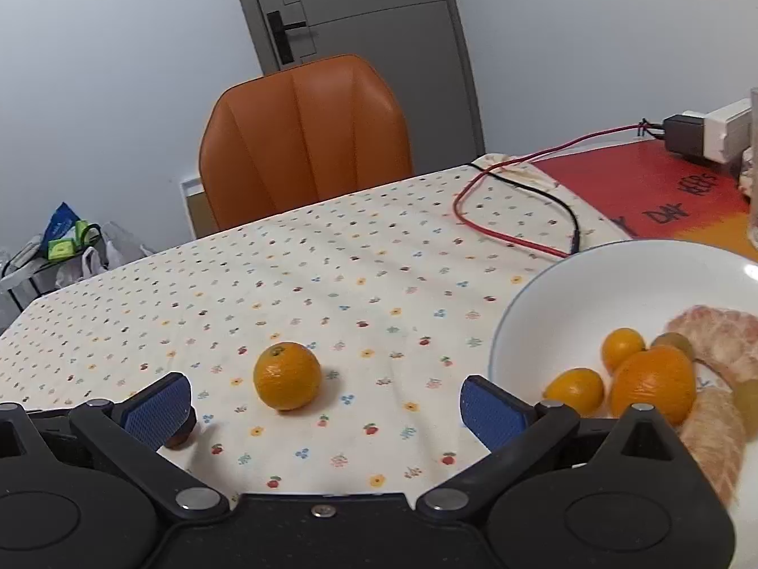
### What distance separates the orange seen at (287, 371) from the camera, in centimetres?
22.9 centimetres

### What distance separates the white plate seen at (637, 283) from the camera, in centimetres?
20.3 centimetres

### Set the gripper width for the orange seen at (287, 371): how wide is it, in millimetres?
39 millimetres

